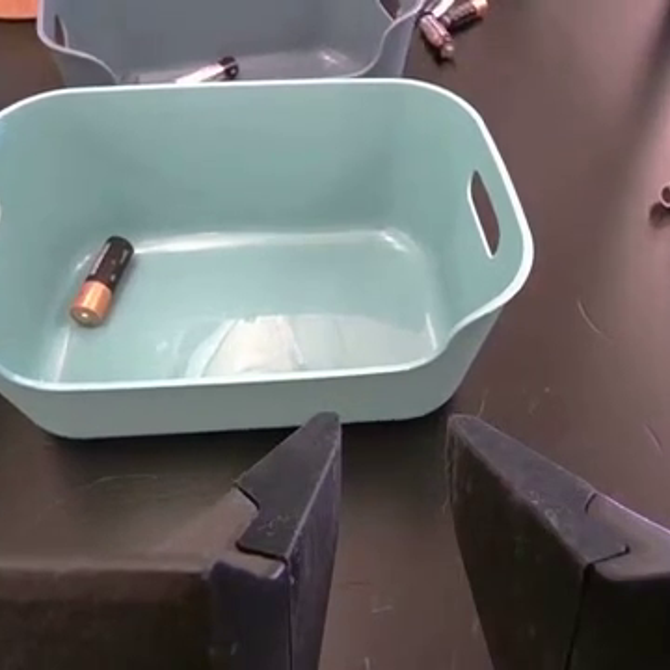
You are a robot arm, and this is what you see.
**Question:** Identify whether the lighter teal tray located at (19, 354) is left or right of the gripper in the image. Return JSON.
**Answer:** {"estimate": "left"}

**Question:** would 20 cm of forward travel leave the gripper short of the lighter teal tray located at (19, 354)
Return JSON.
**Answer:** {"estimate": false}

